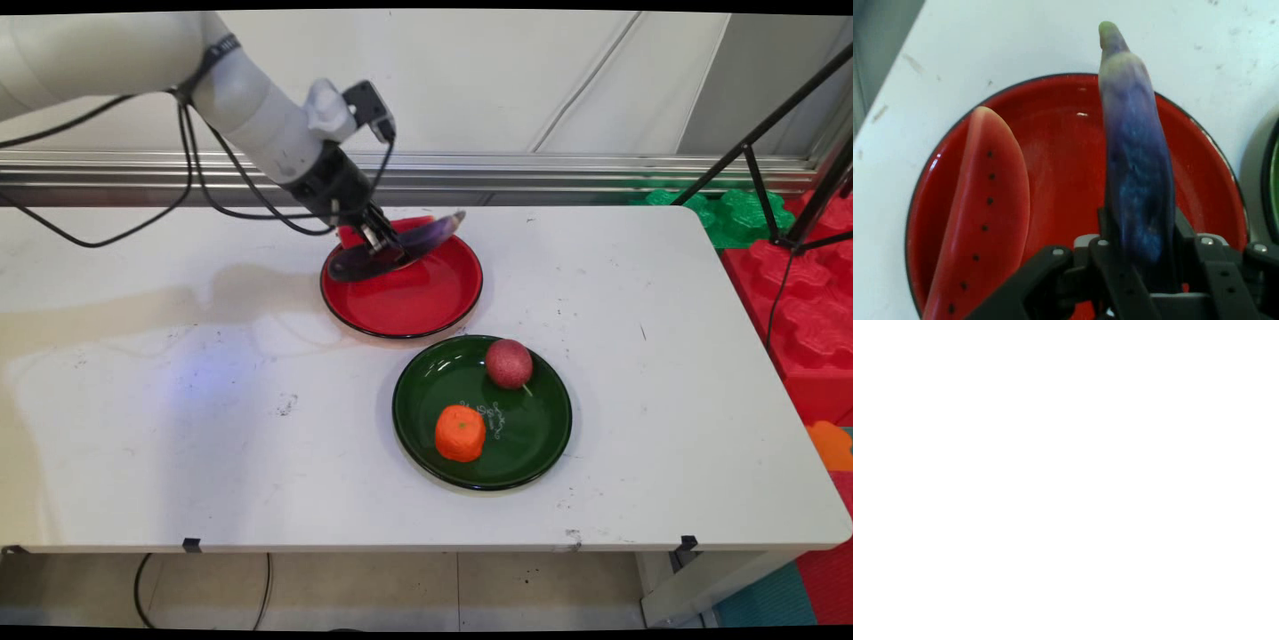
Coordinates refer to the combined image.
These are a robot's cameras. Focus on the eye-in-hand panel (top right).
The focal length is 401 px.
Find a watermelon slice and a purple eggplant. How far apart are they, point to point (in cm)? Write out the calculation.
Watermelon slice: pixel (980, 219), depth: about 26.0 cm
Purple eggplant: pixel (1136, 173), depth: about 15.2 cm
Gap in the image plane: about 8.9 cm
Depth gap = 26.0 - 15.2 = 10.8 cm
Total distance = sqrt(gap in the image plane^2 + depth gap^2) = sqrt(8.9^2 + 10.8^2) = 14.0 cm
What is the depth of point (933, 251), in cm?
30.1
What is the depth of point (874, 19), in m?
0.58
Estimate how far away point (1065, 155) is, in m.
0.33
